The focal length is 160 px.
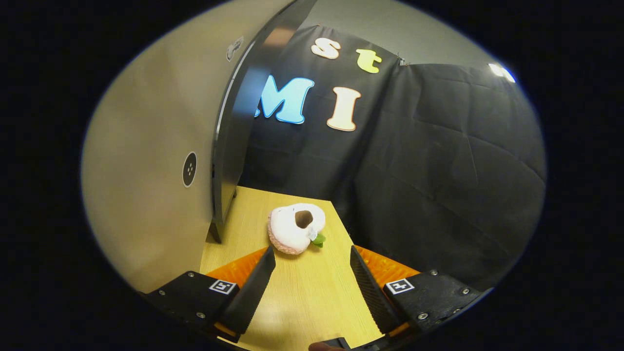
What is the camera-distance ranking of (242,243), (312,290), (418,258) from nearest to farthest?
(312,290)
(242,243)
(418,258)

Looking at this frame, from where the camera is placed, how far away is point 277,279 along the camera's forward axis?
0.937 ft

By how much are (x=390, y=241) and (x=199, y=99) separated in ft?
2.906

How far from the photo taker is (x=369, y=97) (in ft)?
2.763

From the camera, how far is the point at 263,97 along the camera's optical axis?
0.689m

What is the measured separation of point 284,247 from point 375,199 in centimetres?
63.3

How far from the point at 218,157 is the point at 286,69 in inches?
31.89

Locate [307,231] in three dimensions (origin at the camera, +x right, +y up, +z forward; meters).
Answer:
(-0.014, -0.149, 0.376)

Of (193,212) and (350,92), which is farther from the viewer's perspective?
(350,92)

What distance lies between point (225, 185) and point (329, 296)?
365 mm

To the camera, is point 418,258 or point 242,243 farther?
point 418,258

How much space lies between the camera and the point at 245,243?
35.9 cm

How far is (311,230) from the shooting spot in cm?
38.4

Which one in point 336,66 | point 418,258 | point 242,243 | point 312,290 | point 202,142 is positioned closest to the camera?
point 202,142

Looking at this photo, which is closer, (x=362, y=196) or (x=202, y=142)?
(x=202, y=142)

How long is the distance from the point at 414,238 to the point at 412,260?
0.132m

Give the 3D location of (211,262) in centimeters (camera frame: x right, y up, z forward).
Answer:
(-23.8, -22.1, 26.2)

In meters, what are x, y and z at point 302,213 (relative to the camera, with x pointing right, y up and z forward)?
(-0.026, -0.104, 0.407)

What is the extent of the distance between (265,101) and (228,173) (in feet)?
1.991

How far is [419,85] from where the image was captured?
64.9cm

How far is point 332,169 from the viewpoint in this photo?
36.12 inches

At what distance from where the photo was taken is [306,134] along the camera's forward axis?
0.825 metres

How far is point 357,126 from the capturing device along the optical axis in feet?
2.881
